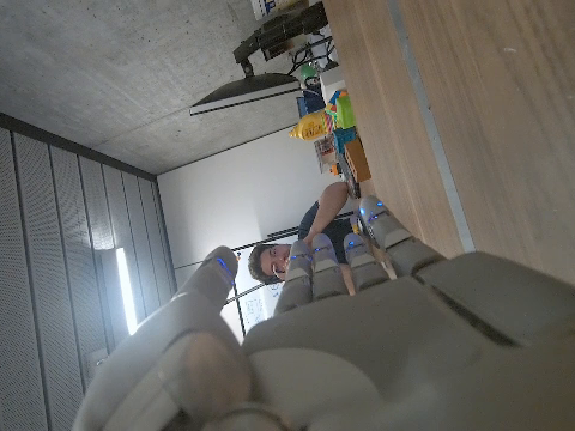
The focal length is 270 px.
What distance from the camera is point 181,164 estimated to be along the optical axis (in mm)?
2286

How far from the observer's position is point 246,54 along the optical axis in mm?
976

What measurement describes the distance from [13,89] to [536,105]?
1.730 m

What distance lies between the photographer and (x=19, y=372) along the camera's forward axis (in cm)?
101.0

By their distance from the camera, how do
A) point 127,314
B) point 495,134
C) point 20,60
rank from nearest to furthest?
point 495,134 < point 20,60 < point 127,314

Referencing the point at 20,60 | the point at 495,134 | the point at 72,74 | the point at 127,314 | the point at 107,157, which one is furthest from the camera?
the point at 107,157

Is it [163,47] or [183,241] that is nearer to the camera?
[163,47]

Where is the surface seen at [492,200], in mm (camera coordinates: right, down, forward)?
(140, -9, 204)

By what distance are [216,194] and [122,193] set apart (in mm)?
736

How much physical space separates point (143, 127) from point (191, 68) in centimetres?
56.1

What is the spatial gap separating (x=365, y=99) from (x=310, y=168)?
5.876ft

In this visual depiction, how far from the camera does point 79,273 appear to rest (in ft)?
4.664

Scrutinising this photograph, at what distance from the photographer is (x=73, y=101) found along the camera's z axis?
4.180 feet

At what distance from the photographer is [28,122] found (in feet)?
4.234

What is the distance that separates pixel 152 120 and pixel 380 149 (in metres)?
1.616

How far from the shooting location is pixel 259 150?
2.280 meters

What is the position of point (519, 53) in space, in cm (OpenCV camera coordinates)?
(11.8, -7.6, 15.7)

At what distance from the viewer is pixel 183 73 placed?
1.358 m

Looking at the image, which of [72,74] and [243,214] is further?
[243,214]

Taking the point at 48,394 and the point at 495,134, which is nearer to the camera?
the point at 495,134

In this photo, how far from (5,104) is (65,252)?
0.722 meters

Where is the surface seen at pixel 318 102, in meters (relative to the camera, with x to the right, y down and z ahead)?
(0.106, -0.386, 1.033)

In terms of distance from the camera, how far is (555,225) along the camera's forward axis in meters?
0.160
